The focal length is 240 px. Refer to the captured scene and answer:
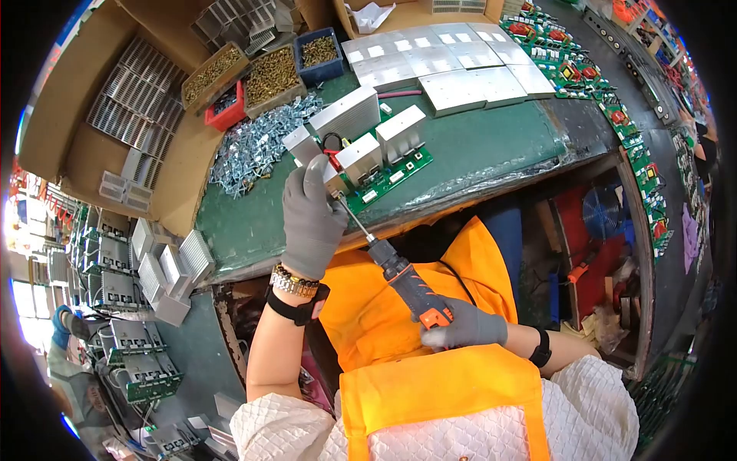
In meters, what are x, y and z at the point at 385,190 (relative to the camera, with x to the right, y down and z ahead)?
(0.026, -0.050, 0.370)

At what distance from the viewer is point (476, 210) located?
1.04m

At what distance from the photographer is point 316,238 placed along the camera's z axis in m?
0.29

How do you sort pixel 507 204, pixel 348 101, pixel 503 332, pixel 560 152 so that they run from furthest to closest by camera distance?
pixel 507 204
pixel 560 152
pixel 348 101
pixel 503 332

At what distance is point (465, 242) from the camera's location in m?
0.50

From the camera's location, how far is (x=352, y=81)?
418 mm

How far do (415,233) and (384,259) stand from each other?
635 millimetres

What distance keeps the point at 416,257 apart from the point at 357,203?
631mm

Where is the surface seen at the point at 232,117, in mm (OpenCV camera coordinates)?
(-288, -221, 401)

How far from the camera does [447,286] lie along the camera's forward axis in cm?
46.1

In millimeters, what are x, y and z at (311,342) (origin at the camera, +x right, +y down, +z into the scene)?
(-204, 427, 743)

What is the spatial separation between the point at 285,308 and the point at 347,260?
8.77 inches

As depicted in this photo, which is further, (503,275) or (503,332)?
(503,275)

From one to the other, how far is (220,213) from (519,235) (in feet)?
2.14

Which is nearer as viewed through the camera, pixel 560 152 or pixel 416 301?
pixel 416 301

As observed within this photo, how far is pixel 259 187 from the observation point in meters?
0.40

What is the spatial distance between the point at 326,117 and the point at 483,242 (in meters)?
0.39

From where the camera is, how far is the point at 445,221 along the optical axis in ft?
2.99

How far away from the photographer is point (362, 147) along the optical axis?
296mm

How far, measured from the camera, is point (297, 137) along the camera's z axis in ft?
1.01

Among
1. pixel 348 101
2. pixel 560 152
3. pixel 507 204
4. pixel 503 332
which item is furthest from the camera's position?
pixel 507 204

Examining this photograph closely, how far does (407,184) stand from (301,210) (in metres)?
0.17

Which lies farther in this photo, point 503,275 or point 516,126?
point 503,275
